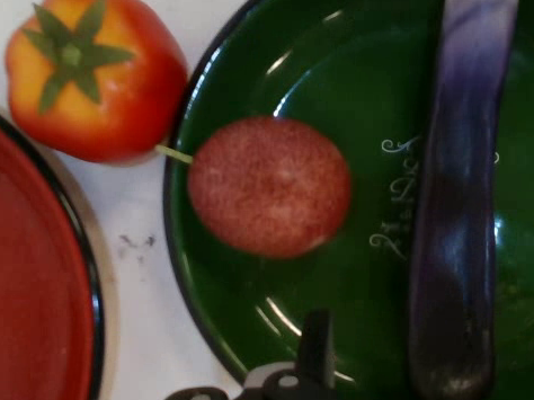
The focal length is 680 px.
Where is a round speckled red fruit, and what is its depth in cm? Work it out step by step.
Location: (268, 186)
Edge pixels: (189, 173), (350, 200)
Size in the image = sqrt((350 - 189)**2 + (200 - 173)**2) = 163 px
Real size ~ 6.6 cm
Depth = focal length * real size / size in the image = 680 * 6.6 / 163 = 27.5 cm
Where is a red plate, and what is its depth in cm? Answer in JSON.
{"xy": [41, 335], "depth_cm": 32.5}
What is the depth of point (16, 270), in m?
0.326
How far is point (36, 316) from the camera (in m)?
0.325
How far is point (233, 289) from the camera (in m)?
0.314
